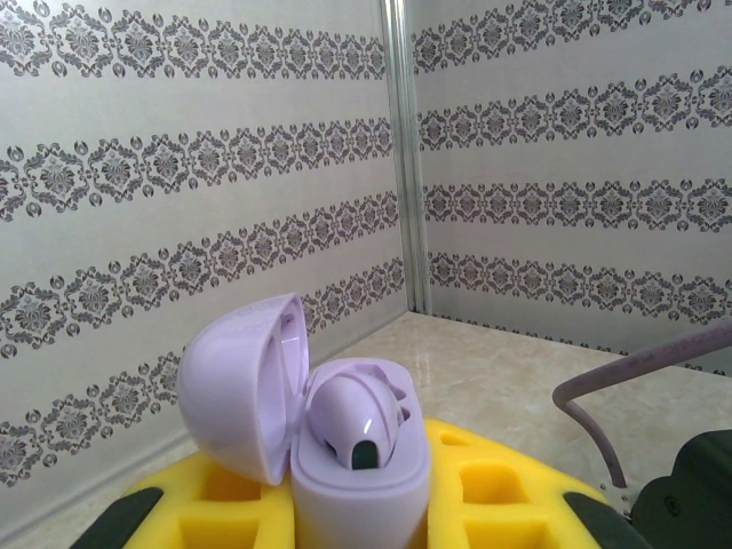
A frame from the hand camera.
From the viewpoint of this photo, the purple charging case at [360, 468] is 59 millimeters away.
In terms of distance to the camera, between the seated purple bud at [342, 414] and point [499, 110] the larger belongs to point [499, 110].
The depth at the lid at [240, 389] is 57 millimeters.
The difference in camera distance, point [221, 208] minus point [25, 434], is 139 millimeters.
